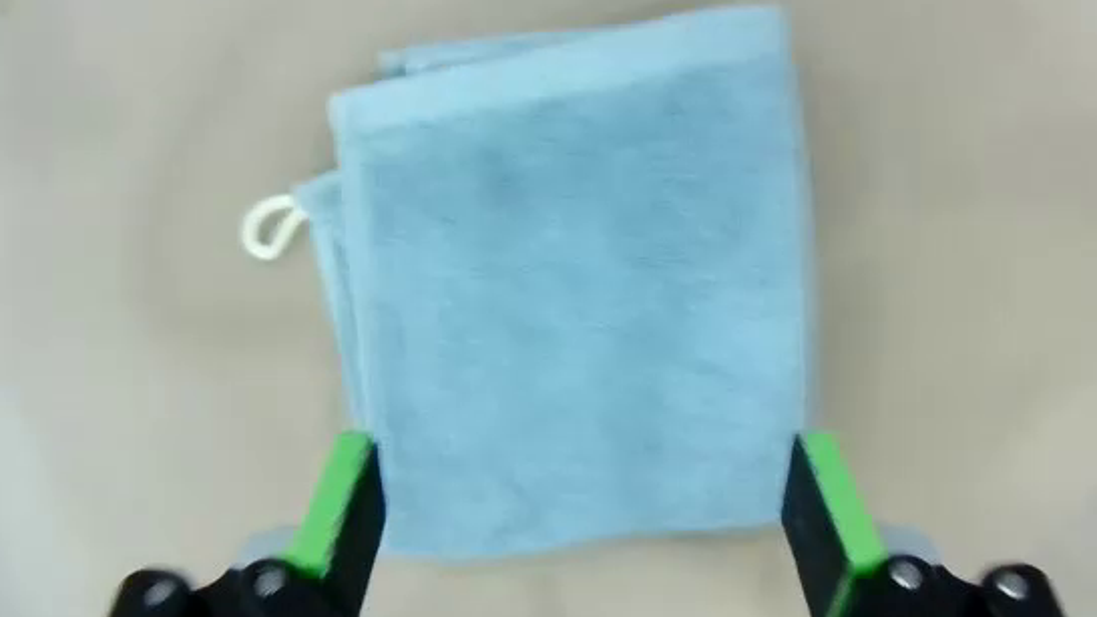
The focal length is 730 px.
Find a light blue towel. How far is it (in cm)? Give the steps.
Pixel: (559, 224)
Endpoints: (533, 35), (598, 537)
Size in pixels = √((598 - 533)² + (537 - 35)²) = 506 px
Physical size ≈ 19.7 cm
Depth = focal length × physical size / size in pixels = 730 × 19.7 / 506 = 28.4 cm
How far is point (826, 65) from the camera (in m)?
0.26
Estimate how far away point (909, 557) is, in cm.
10.3
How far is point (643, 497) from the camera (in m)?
0.27
